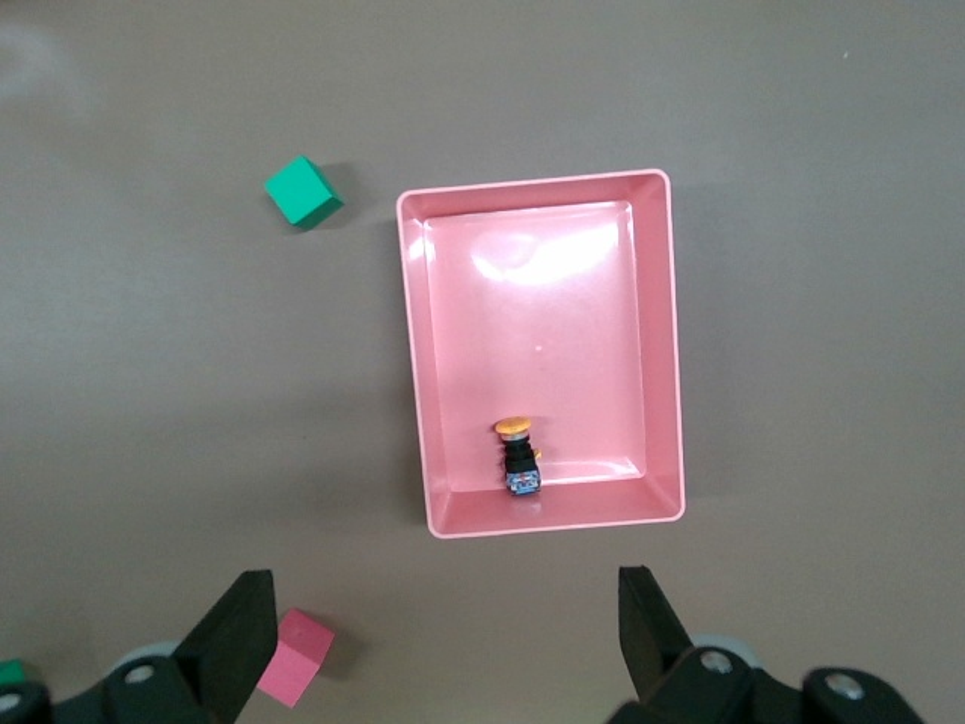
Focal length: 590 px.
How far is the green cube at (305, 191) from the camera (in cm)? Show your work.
Real span ≈ 5.2 cm
Edges: (281, 210), (324, 178)
Span in pixels = √((324 − 281)² + (210 − 178)²) = 54 px
Depth = focal length × real span ÷ span in pixels = 590 × 5.2 ÷ 54 = 56.8 cm
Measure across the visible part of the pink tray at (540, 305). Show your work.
Real span ≈ 32.4 cm
Edges: (532, 182), (559, 528)
Span in pixels = √((559 − 532)² + (528 − 182)²) = 347 px
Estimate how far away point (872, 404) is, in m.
0.626
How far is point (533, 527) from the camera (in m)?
0.552
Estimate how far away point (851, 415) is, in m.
0.628
